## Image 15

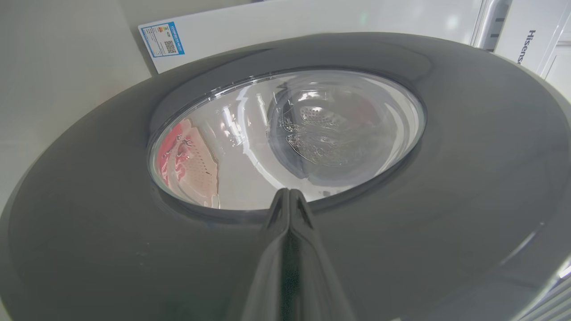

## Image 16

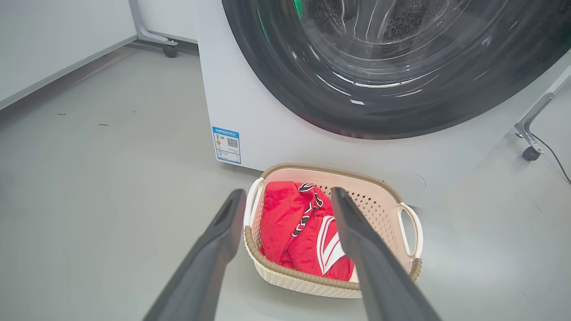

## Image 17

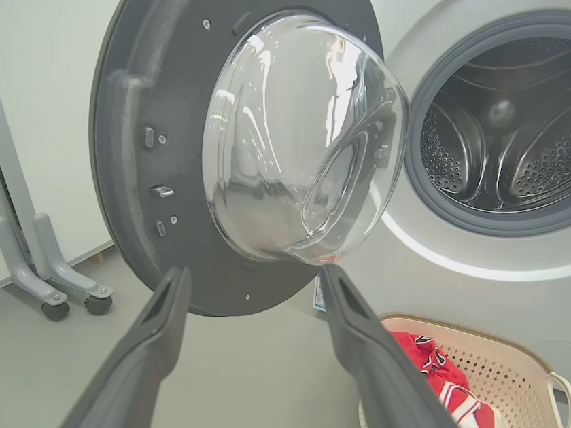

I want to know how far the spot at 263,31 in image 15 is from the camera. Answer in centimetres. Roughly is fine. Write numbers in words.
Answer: Forty centimetres.
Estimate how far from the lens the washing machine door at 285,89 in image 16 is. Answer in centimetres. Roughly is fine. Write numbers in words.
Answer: Thirty-eight centimetres.
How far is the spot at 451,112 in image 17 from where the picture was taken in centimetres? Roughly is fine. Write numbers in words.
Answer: Sixty centimetres.
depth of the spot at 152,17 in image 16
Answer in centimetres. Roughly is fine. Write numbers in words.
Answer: Ninety-one centimetres.
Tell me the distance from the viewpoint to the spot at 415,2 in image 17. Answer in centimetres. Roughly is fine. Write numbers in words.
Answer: Fifty-six centimetres.
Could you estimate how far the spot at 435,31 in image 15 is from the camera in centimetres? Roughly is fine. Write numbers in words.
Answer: Thirty-five centimetres.
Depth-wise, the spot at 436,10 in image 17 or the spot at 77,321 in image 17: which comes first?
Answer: The spot at 436,10 in image 17.
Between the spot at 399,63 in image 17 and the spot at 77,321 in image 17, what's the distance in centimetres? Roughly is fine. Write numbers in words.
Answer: Eighty-two centimetres.
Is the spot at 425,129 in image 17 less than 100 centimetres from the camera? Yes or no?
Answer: Yes.
